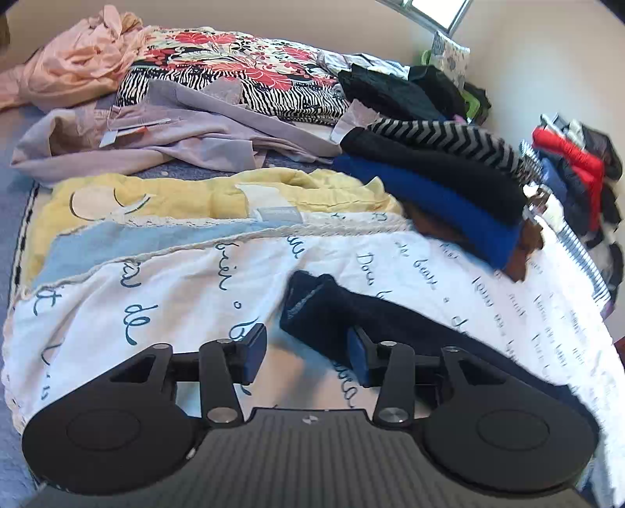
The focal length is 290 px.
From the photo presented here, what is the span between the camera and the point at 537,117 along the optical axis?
5.379ft

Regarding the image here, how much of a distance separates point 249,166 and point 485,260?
328 mm

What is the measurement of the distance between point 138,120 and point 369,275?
0.363 metres

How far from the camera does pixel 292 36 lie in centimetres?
131.1

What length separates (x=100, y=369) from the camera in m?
0.121

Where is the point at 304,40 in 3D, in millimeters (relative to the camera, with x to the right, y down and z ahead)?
(-25, -1301, 1351)

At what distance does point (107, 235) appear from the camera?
0.170 metres

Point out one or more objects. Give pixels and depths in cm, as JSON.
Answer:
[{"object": "white quilt", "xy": [195, 296], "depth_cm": 17.8}, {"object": "lilac garment", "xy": [175, 129], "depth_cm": 32.9}, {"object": "zebra-and-floral fabric", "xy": [242, 66], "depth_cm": 54.1}]

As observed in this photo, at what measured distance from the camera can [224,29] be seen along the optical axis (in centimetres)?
114.2

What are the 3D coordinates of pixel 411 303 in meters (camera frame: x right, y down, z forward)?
(0.094, 0.037, 0.254)

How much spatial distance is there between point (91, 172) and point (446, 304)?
405 mm

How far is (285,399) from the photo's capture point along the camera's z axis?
0.165 m

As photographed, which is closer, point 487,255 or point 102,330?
point 102,330

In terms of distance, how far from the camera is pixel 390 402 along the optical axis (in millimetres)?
66

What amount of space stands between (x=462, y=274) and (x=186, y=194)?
30.1cm

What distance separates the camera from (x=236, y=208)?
0.821 ft

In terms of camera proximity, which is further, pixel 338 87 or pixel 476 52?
pixel 476 52
